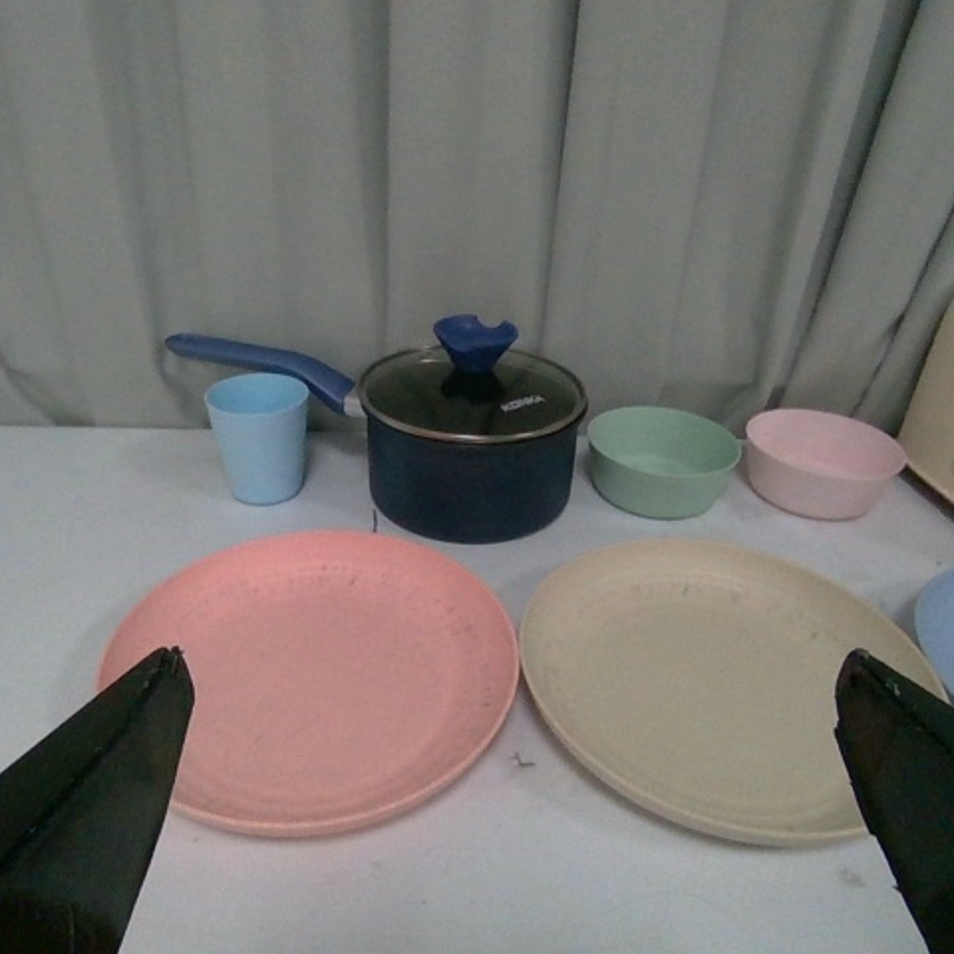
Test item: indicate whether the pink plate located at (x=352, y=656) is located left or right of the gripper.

Left

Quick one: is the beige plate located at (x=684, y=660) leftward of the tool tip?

Nope

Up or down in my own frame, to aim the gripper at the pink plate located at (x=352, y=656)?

Down

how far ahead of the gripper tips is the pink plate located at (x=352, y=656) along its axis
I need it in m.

0.28 metres

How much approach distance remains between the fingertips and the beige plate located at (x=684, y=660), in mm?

274 millimetres

